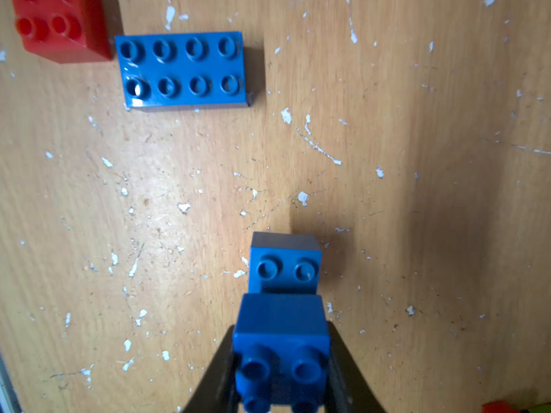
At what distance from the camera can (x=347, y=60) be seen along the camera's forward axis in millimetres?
135

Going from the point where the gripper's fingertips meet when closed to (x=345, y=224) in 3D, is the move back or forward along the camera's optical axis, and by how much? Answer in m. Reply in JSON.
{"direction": "forward", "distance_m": 0.063}

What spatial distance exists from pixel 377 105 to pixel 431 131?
0.038 meters

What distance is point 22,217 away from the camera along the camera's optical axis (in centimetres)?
15.0

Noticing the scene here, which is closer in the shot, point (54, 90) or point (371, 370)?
point (54, 90)

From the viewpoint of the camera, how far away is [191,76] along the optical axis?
11.8 cm

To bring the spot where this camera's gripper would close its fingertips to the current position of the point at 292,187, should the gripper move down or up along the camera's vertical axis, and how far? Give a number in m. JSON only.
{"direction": "up", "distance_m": 0.061}

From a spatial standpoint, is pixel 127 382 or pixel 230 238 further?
pixel 127 382

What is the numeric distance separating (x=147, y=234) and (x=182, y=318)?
0.212 feet

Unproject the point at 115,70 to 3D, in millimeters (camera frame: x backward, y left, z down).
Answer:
(-133, 93, -74)

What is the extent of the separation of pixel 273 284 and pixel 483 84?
0.546 feet

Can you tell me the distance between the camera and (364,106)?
14.1 centimetres

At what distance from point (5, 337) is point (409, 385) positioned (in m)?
0.315

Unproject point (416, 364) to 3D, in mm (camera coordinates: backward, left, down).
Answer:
(-188, -113, 118)

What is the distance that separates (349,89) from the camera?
13.9cm

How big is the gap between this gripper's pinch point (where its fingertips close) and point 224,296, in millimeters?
82

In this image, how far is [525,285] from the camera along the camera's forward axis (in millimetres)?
175

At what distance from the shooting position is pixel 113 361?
0.587 feet

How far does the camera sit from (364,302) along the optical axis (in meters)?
0.173

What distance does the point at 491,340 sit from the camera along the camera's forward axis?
18.5 centimetres

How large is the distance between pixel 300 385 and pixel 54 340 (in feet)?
0.664

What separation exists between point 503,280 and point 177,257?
23.7 cm

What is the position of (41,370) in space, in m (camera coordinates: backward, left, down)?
(-0.178, 0.182, 0.118)

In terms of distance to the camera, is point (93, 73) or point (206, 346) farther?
point (206, 346)

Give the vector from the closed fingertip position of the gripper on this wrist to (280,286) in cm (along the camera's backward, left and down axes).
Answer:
(-0.6, -0.2, -1.7)

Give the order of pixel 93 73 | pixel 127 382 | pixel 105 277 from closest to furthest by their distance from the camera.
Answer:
pixel 93 73, pixel 105 277, pixel 127 382

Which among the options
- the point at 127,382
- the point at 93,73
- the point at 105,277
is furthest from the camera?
the point at 127,382
